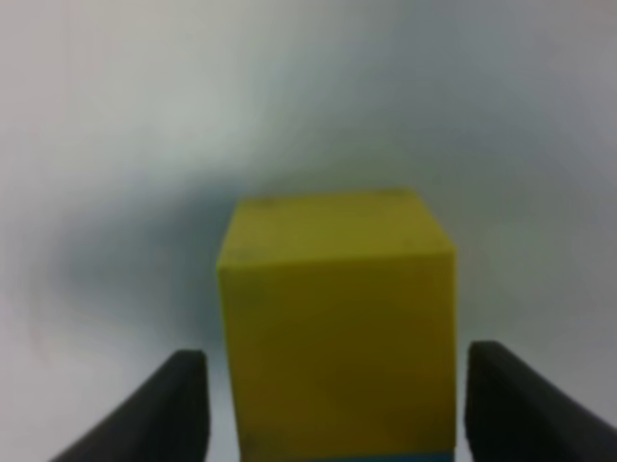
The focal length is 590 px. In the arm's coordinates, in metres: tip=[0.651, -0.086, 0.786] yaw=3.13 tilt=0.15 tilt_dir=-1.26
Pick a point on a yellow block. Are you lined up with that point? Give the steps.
Yellow block: at (336, 308)
Spot straight below the gripper: (322, 377)
Offset right in the picture: about 0.002 m
Offset up in the picture: about 0.021 m
Picture right, in the arm's axes = (cos(yaw), sin(yaw)) = (cos(3.13), sin(3.13)) = (-1.000, 0.012)
Picture up, in the arm's axes = (-sin(yaw), cos(yaw)) = (-0.012, -1.000)
Move = offset right * picture right + offset up * picture up = 0.002 * (-1.000, 0.012) + 0.021 * (-0.012, -1.000) = (-0.002, -0.021) m
New position = tip + move = (0.651, -0.086) + (-0.002, -0.021) = (0.649, -0.107) m
Distance to move = sqrt((-0.002)^2 + (-0.021)^2) = 0.021 m
Lined up (within 0.02 m)? 0.021 >= 0.02, so no
